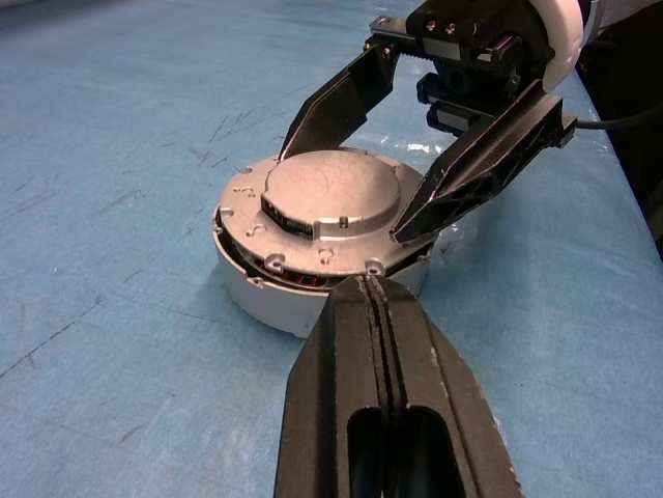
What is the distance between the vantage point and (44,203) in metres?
0.223

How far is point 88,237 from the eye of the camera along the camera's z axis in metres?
0.205

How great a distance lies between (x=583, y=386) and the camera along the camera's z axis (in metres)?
0.157

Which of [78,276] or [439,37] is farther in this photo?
[78,276]

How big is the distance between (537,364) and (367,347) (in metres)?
0.124

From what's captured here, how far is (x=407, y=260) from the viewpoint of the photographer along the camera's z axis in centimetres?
14.9

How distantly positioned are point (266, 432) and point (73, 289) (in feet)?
0.365

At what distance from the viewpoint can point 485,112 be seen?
0.171 m

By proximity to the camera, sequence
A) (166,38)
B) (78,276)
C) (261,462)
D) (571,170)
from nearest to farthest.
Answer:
(261,462) → (78,276) → (571,170) → (166,38)

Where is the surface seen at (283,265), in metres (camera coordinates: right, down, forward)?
(-0.017, 0.004, 0.139)

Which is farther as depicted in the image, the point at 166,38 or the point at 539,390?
the point at 166,38

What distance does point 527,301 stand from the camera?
18.7 centimetres

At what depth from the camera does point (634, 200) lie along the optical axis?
0.250m

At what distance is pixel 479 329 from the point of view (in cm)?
17.4

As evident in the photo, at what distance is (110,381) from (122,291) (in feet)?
0.146

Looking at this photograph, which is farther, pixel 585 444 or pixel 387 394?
pixel 585 444

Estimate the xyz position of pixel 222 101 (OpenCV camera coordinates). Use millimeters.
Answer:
(-89, -123, 325)

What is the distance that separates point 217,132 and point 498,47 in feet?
0.664

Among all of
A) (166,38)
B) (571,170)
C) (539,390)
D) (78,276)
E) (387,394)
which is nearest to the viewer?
(387,394)

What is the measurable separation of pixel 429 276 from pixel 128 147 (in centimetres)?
21.2

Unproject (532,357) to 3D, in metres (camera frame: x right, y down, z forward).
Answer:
(0.082, 0.042, 0.165)

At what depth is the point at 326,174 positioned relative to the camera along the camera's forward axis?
163mm

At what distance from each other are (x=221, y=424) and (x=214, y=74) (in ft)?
1.059
